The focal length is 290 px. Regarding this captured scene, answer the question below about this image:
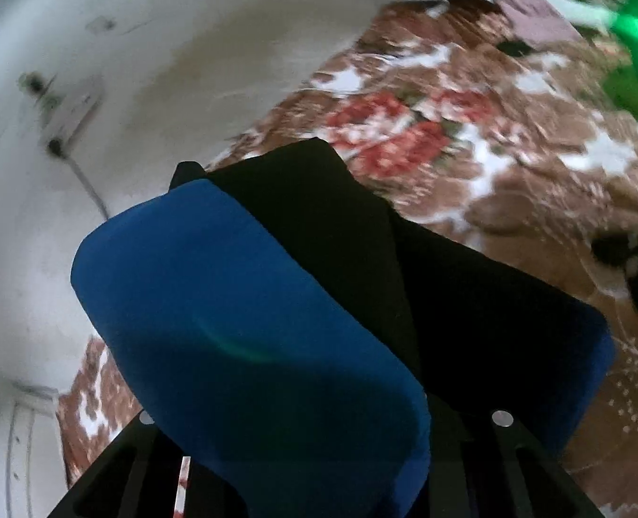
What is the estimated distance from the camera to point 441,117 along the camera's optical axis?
403 millimetres

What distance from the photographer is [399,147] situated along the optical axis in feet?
1.36

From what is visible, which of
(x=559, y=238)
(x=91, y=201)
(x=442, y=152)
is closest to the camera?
(x=559, y=238)

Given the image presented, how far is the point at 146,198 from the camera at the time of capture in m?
0.60

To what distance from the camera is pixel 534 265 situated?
210mm

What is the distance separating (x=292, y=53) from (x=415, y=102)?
1.156 ft

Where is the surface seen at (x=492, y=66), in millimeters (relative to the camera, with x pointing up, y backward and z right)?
(387, -404, 338)

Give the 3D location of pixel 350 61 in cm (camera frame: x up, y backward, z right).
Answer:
(48.4, -58.7, 7.4)

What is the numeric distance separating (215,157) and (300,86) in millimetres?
258

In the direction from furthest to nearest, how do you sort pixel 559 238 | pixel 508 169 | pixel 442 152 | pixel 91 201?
pixel 91 201 → pixel 442 152 → pixel 508 169 → pixel 559 238

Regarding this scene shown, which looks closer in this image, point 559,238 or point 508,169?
point 559,238

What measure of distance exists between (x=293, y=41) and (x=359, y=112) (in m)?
0.30

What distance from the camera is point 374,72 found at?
22.08 inches

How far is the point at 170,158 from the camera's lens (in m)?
0.59

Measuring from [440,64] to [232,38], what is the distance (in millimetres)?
470

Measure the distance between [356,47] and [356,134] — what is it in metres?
0.34

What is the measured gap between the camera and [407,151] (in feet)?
1.31

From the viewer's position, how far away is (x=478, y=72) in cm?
41.4

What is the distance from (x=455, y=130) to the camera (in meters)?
0.37

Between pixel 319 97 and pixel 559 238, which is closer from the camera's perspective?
pixel 559 238

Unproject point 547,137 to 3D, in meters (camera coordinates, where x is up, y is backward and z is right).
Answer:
(0.164, -0.266, 0.297)

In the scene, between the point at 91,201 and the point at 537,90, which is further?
the point at 91,201

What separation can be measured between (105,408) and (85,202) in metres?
0.50
